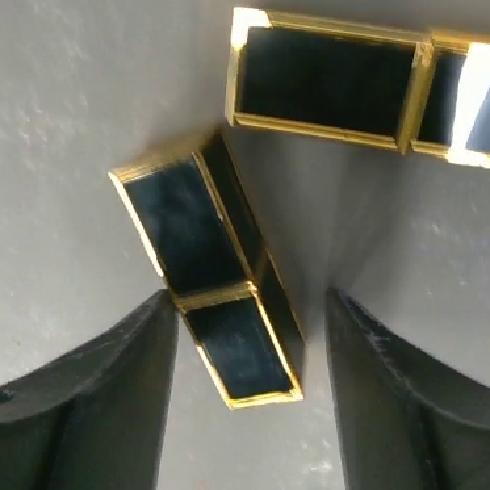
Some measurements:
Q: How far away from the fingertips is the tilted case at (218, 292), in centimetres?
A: ~2.1 centimetres
